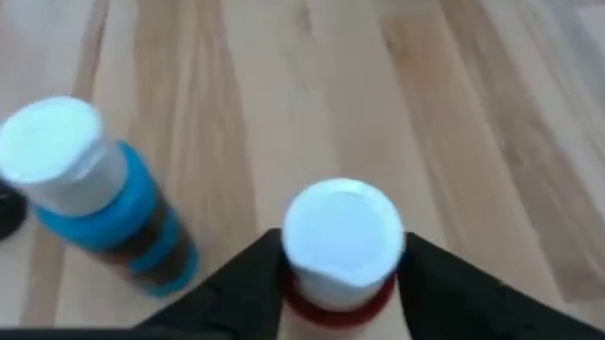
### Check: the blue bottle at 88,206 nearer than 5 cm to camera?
No

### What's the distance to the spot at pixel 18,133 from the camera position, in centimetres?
It's 10 cm away.

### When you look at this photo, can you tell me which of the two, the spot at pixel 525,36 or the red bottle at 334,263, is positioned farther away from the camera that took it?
The spot at pixel 525,36 sits farther back.

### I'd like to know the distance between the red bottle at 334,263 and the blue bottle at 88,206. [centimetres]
That's roughly 7 cm.

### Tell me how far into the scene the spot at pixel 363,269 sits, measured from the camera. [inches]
It's 3 in away.

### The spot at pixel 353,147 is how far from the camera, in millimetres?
Approximately 219 mm.

